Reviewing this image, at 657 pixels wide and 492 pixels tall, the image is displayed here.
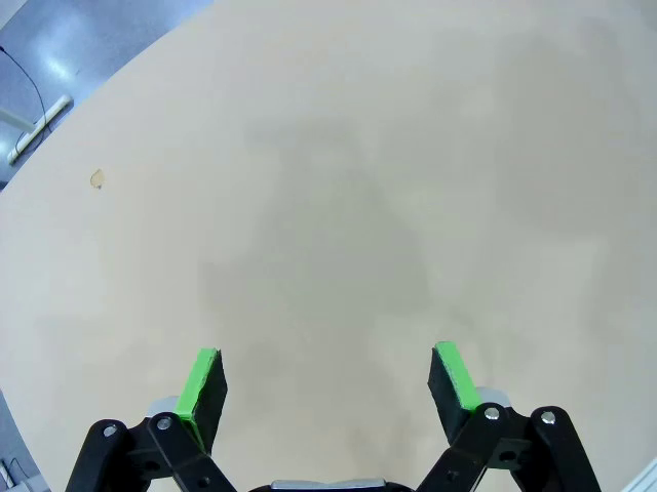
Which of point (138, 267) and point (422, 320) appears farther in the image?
point (138, 267)

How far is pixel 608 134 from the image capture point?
0.787 ft

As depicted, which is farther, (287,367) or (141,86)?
(141,86)

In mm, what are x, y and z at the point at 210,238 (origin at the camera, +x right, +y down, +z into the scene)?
(-87, -11, 269)

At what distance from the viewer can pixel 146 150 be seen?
28.6 cm

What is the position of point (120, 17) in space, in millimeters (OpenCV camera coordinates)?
(-1061, -1211, 1429)

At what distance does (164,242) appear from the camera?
0.274 m

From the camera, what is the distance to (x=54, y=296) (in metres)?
0.283

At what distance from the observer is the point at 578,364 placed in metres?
0.225

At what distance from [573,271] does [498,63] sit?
17.7 cm

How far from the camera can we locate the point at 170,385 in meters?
0.260

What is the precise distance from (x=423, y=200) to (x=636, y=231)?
7.42 inches

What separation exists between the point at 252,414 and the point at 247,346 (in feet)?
0.168

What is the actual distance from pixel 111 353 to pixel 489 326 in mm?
297

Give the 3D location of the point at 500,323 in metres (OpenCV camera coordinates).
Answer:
(0.121, 0.049, 0.237)

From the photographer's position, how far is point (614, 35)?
24.7cm

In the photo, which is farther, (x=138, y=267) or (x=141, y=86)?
(x=141, y=86)

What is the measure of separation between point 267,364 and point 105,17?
213.2 cm

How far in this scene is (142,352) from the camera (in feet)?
0.873

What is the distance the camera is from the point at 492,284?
24.1 centimetres

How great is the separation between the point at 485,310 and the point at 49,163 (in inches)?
16.66
